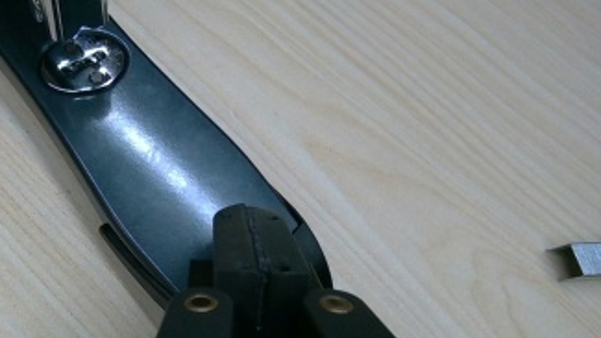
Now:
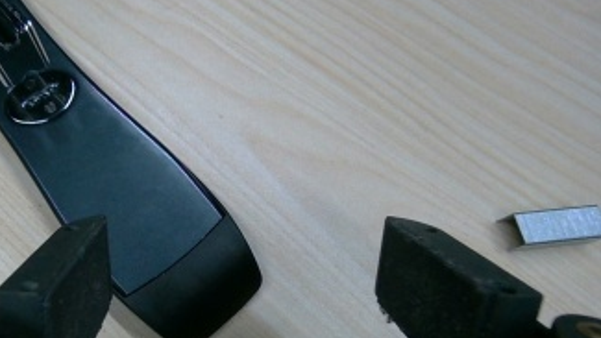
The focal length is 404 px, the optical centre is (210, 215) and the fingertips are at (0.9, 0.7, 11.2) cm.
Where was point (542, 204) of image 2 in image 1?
[583, 237]
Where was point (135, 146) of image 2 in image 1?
[198, 134]
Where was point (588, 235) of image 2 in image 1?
out of view
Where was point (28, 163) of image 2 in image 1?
[66, 138]
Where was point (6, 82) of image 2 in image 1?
[56, 34]
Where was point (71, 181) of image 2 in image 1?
[120, 165]
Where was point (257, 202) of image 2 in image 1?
[318, 210]
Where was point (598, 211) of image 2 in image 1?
out of view
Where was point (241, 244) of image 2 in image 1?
[318, 255]
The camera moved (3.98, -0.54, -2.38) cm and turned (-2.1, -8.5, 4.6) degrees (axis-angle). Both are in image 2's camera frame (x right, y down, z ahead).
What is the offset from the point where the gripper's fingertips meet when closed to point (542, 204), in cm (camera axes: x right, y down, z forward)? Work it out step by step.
Match in image 1: (583, 237)
Lens distortion: small
Corrected for the turn = (583, 237) rotated by (2.1, 8.5, -4.6) degrees = (713, 187)
Parallax in x = 713 − 542 = 171 px
Pixels from centre = 713 − 210 = 503 px
Depth = (focal length × move right − pixels from centre × move ahead) ÷ parallax = (404 × 3.98 − 503 × (-2.38)) ÷ 171 = (1607.92 − (-1197.14)) ÷ 171 = 2805.06 ÷ 171 = 16.4 cm
Right of the camera ≈ 13.7 cm
Down from the camera ≈ -0.5 cm
From the fingertips = (right, down, depth) − fingertips = (13.7, -0.5, 16.4) − (0.9, 0.7, 11.2) = (12.8, -1.2, 5.2) cm
Between the fingers? no
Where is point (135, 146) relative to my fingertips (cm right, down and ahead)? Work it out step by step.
Match in image 1: (198, 134)
Lens distortion: small
Corrected for the turn = (198, 134) rotated by (2.1, 8.5, -4.6) degrees = (251, 117)
Parallax in x = 251 − 135 = 116 px
Pixels from centre = 251 − 210 = 41 px
Depth = (focal length × move right − pixels from centre × move ahead) ÷ parallax = (404 × 3.98 − 41 × (-2.38)) ÷ 116 = (1607.92 − (-97.58)) ÷ 116 = 1705.5 ÷ 116 = 14.7 cm
Right of the camera = (x − centre x) × depth ÷ focal length = (135 − 210) × 14.7 ÷ 404 = -2.7 cm
Down from the camera = (y − centre y) × depth ÷ focal length = (146 − 215) × 14.7 ÷ 404 = -2.5 cm
From the fingertips = (right, down, depth) − fingertips = (-2.7, -2.5, 14.7) − (0.9, 0.7, 11.2) = (-3.6, -3.2, 3.5) cm
Between the fingers? no
